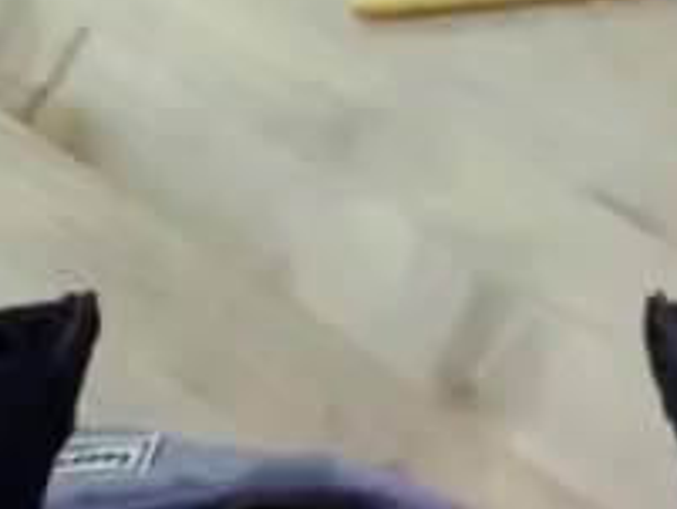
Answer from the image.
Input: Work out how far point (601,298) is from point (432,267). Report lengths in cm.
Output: 5.9 centimetres
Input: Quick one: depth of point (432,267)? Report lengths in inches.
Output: 17.0 inches
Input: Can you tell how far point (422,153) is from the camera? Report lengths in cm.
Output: 44.5 centimetres
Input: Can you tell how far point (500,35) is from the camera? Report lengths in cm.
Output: 45.3 centimetres
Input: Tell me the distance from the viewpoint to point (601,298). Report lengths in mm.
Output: 419 millimetres
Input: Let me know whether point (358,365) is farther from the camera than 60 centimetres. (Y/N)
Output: N
